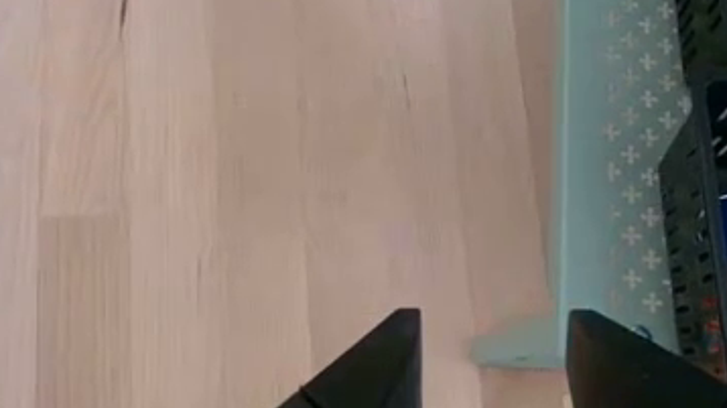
Euclidean distance, fingertips → the pale green perforated riser at (618, 106)?
a. 6.7 inches
b. 3.4 inches
c. 1.8 inches
=> a. 6.7 inches
